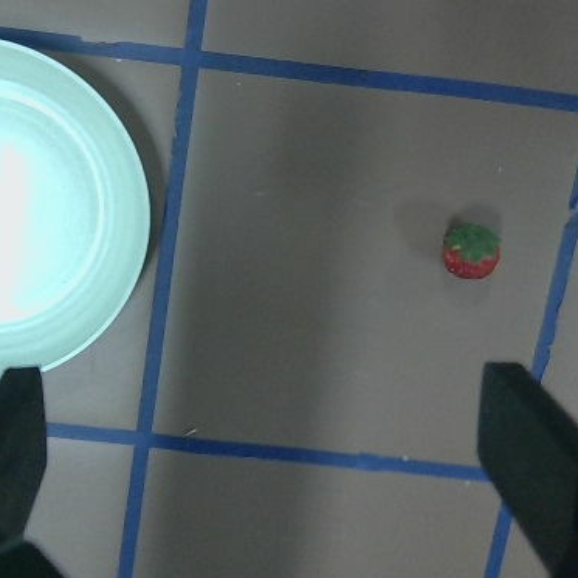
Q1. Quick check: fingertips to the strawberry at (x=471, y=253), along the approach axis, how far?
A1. 249 mm.

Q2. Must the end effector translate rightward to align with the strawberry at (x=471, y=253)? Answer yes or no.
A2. Yes.

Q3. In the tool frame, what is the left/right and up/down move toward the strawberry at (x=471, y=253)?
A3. Right by 131 mm / down by 38 mm.

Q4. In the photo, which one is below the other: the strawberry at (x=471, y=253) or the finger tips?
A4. The finger tips.

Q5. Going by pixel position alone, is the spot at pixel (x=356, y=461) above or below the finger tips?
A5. Below.

